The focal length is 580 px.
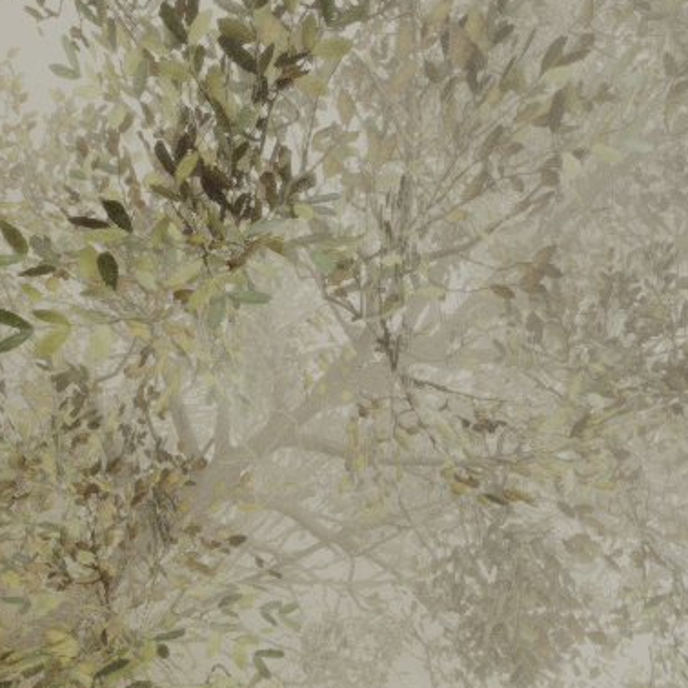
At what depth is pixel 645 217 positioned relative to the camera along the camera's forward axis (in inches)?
258

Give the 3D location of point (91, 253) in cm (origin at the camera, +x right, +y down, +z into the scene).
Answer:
(-108, -37, 241)

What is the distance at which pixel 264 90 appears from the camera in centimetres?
264

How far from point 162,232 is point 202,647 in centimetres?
1989

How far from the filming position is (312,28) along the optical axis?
8.23 ft

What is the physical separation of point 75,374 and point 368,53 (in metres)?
4.16

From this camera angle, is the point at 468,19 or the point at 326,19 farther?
the point at 468,19

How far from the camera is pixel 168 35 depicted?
10.3 ft

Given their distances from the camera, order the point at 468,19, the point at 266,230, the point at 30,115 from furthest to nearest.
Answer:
the point at 30,115, the point at 468,19, the point at 266,230

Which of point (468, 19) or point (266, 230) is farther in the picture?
point (468, 19)

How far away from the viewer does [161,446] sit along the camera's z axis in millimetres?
4207

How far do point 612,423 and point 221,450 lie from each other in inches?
228

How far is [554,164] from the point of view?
4452mm

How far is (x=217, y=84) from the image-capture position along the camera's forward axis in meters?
2.63

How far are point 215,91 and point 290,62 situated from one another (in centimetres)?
36

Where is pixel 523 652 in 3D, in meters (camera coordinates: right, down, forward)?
(1.69, 2.99, 5.57)

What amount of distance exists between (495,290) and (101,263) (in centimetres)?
296

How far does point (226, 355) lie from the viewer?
3957 millimetres

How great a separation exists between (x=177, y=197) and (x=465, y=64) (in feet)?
7.17

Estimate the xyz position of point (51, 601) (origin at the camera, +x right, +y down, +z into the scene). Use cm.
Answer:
(-170, 150, 310)

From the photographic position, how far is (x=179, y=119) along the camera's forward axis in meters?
3.25

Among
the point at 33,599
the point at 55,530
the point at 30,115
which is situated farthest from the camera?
the point at 33,599

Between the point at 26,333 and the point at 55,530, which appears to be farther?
the point at 55,530
